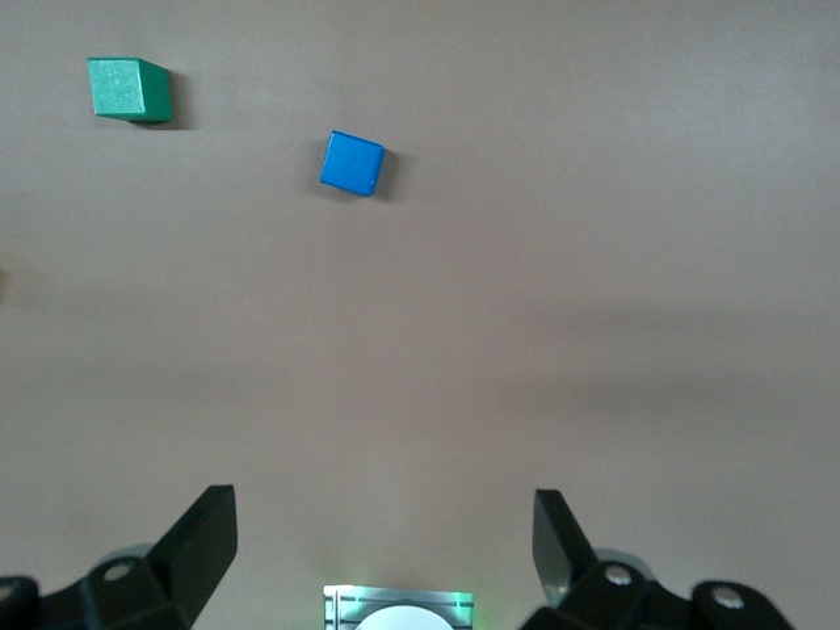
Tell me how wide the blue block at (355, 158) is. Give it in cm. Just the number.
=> 5.1
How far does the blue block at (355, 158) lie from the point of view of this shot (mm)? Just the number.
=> 475
